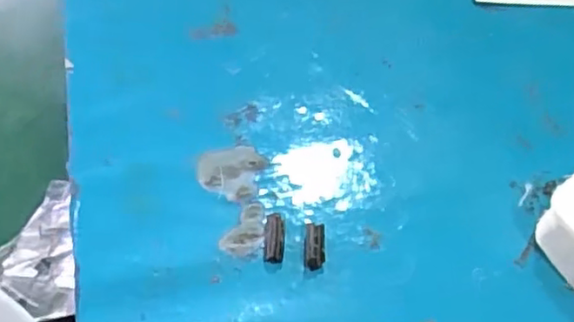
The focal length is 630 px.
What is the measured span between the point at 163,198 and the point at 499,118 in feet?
0.641

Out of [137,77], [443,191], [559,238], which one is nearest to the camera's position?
[559,238]

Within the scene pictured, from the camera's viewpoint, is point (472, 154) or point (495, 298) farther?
point (472, 154)

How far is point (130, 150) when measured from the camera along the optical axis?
13.65 inches

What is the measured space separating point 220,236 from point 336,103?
4.04 inches

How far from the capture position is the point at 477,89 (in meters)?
0.374

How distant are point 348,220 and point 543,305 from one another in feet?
0.338

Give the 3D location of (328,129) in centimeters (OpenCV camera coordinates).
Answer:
(2.3, -1.8, 35.2)

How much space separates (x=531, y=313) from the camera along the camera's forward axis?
30.3 centimetres

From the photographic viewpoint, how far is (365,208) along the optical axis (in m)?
0.330

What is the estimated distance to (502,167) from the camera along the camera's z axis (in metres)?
0.345

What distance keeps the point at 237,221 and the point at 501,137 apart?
157mm

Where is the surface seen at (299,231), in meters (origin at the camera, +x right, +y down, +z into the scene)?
(0.006, 0.035, 0.317)

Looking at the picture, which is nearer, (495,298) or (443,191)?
(495,298)

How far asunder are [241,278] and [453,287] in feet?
0.342

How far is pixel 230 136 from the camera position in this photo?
34.7 centimetres

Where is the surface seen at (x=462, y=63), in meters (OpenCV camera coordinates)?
(0.107, -0.059, 0.383)

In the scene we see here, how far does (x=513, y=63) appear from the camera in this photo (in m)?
0.381

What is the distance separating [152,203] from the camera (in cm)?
33.1

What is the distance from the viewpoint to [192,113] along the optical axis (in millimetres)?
361

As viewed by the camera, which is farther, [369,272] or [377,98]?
[377,98]

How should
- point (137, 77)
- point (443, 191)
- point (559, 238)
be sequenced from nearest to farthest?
point (559, 238), point (443, 191), point (137, 77)

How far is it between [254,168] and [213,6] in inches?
4.80
